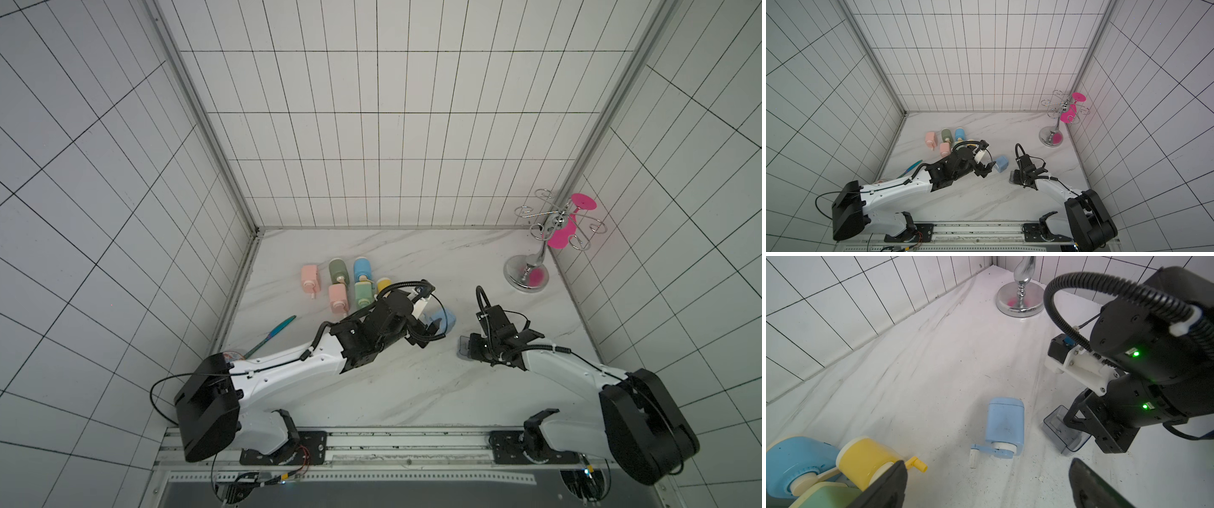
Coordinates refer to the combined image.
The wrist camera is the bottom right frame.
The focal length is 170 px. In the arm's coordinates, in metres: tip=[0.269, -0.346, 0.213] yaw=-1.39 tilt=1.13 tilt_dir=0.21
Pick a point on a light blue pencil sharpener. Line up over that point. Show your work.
Light blue pencil sharpener: at (1004, 422)
Where the gripper would land: (990, 494)
Offset right in the image ≈ 0.025 m
Offset up in the image ≈ 0.069 m
Image right, in the arm's axes = (cos(yaw), sin(yaw)) = (cos(-1.39), sin(-1.39)) = (0.180, -0.984)
Image up, in the arm's axes = (-sin(yaw), cos(yaw)) = (0.984, 0.180)
Move = offset right × image right + offset up × image up = 0.025 × (0.180, -0.984) + 0.069 × (0.984, 0.180) = (0.072, -0.012) m
New position = tip + move = (0.269, -0.346) + (0.072, -0.012) = (0.341, -0.358) m
Distance to move = √(0.072² + (-0.012)²) = 0.073 m
Lined up before moving (within 0.02 m)? 0.073 ≥ 0.02, so no
